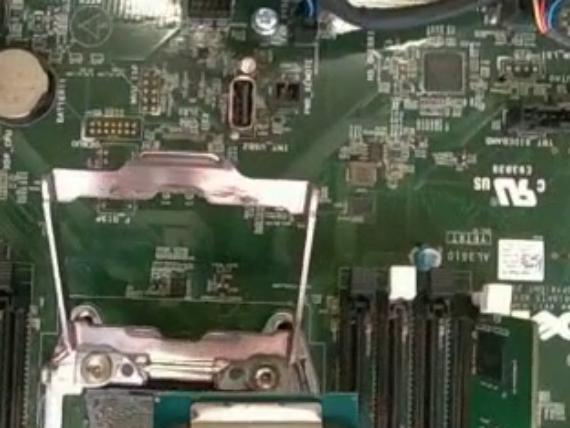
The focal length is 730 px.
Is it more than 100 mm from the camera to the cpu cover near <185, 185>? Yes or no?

Yes

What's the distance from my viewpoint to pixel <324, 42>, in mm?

Around 210 mm.

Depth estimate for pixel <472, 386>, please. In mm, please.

198 mm, roughly.

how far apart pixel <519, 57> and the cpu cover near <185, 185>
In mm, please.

103 mm or so.

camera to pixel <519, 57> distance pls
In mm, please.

Its depth is about 214 mm.

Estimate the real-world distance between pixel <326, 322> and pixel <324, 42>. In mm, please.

~80 mm

